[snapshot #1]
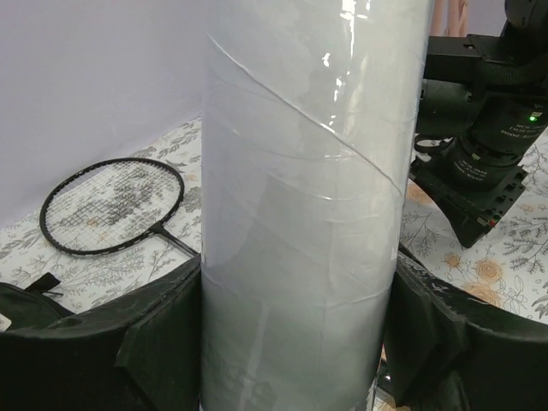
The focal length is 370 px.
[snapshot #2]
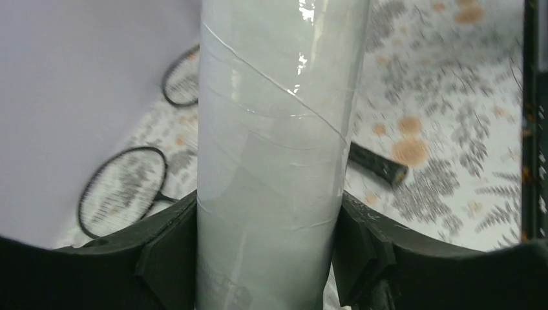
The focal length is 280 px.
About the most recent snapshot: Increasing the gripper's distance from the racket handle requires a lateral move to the left.
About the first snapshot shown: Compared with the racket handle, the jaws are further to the right in the image.
